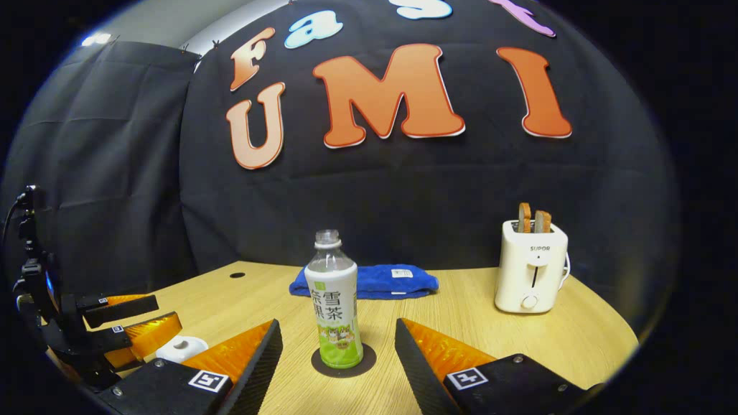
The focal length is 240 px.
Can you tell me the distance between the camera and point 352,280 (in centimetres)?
21.4

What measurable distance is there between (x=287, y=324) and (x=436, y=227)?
40.2 cm

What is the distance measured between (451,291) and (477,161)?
331 mm

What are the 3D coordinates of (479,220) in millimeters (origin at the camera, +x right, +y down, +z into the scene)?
(266, 29, 507)

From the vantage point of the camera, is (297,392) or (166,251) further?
(166,251)

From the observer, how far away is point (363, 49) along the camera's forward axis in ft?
1.771

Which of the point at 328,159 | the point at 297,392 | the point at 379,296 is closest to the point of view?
the point at 297,392

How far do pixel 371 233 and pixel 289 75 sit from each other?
627 mm

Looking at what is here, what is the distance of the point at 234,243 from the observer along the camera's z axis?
722 mm

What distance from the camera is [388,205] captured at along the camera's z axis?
55.6 centimetres

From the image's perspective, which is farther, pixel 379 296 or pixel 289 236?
pixel 289 236

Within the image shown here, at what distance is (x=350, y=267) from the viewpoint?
0.699 ft

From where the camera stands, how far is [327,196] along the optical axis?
1.958 ft

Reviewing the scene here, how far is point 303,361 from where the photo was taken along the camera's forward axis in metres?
0.232

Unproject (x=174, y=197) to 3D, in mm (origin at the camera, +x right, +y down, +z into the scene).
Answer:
(-785, -64, 689)

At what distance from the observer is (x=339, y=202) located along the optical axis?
0.589 m

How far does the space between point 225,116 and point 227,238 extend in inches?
20.42

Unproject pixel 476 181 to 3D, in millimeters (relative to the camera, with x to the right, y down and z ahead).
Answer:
(254, -72, 498)

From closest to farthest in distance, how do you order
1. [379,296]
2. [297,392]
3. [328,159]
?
[297,392] < [379,296] < [328,159]

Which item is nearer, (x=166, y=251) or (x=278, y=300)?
(x=278, y=300)

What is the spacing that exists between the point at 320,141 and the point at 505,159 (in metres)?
0.473

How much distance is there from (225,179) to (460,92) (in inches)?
31.26

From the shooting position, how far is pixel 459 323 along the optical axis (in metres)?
0.306
